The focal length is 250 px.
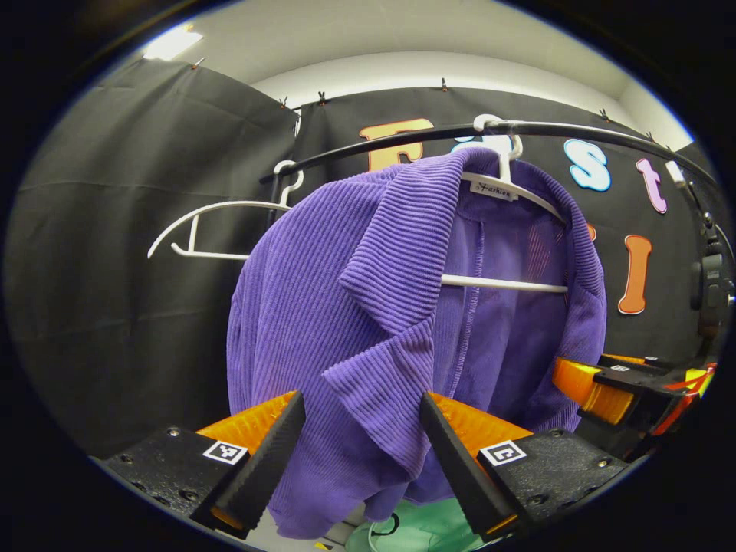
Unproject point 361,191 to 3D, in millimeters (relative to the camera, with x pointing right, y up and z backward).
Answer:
(-4, 57, -137)

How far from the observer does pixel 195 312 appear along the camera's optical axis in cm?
56.7

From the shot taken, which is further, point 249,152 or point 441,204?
point 249,152

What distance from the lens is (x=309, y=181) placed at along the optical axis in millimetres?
843

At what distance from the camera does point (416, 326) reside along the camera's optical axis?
12.1 cm

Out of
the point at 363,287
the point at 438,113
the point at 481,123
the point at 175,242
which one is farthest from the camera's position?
the point at 438,113

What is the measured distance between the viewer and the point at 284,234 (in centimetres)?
13.8

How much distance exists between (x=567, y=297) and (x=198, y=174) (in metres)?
0.887

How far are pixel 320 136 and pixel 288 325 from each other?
1019mm

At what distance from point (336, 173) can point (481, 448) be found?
0.908 m

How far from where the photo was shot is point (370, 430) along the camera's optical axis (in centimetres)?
11.3

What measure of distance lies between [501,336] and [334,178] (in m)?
0.805

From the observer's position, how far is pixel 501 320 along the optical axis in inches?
7.95

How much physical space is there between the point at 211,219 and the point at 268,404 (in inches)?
27.44

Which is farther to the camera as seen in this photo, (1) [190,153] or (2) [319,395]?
(1) [190,153]

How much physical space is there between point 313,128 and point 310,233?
3.432 ft

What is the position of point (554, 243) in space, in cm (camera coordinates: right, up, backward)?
(17.6, 3.6, -18.1)

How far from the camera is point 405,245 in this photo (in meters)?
0.122

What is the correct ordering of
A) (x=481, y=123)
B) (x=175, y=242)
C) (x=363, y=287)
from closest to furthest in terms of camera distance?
(x=363, y=287) → (x=481, y=123) → (x=175, y=242)

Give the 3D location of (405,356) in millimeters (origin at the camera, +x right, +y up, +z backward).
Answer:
(20, -48, -121)

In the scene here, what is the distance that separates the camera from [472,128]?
0.595ft

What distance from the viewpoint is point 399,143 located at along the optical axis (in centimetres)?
24.0
